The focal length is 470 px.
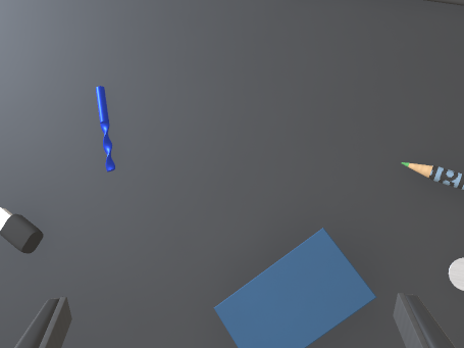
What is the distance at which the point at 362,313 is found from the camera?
0.937 feet

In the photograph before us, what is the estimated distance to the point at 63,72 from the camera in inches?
15.51

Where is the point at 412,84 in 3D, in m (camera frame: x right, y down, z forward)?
(0.118, -0.059, 0.310)

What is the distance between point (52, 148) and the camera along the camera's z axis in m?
0.379

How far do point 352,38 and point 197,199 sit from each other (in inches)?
6.16

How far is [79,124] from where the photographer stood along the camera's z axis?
1.237 feet

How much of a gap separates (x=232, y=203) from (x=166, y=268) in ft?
0.211

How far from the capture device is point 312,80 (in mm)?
330

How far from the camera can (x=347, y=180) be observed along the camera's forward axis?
1.008ft

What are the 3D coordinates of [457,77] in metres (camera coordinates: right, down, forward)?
(0.144, -0.062, 0.304)

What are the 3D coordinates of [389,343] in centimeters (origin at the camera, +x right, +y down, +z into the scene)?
(9.2, 9.9, 27.8)

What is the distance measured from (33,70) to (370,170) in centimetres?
29.3

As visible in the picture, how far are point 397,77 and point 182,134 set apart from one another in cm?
15.5

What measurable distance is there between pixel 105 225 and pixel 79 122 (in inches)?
3.52

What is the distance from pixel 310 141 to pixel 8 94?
0.265 metres

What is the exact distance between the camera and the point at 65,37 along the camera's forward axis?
0.403m

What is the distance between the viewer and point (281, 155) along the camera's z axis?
0.323 metres

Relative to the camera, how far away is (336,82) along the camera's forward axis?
12.79 inches
